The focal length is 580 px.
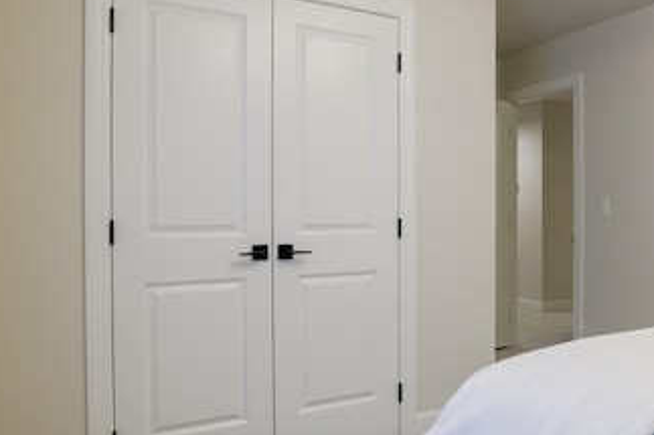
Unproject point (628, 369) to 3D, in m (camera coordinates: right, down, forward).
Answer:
(0.55, 0.28, 0.99)

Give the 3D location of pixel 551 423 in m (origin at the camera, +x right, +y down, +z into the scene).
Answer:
(0.37, 0.34, 0.91)

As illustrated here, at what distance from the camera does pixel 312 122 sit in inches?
105

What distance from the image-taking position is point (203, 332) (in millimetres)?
2498

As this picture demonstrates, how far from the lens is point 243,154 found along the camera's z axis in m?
2.54

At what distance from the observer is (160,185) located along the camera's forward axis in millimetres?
2446

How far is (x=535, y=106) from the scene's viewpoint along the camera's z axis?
620 cm

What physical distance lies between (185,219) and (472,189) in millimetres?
1395

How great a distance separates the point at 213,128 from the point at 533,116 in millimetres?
4765

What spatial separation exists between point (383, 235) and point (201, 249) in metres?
0.81

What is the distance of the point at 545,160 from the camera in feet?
20.6

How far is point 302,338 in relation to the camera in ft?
8.68

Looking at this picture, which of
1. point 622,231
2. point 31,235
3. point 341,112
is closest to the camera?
point 31,235

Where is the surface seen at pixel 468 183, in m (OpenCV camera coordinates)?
(0.74, -0.18, 2.94)

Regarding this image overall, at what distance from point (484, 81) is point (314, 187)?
110cm

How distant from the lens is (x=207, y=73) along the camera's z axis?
98.4 inches

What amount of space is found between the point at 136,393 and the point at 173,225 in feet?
2.14

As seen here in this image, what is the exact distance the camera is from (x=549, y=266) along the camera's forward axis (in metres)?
6.27

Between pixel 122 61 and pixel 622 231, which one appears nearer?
pixel 122 61

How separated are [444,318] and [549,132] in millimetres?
4167

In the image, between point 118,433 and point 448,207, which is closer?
point 118,433

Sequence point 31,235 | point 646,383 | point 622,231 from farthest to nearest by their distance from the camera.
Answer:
1. point 622,231
2. point 31,235
3. point 646,383

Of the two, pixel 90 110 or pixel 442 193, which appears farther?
pixel 442 193
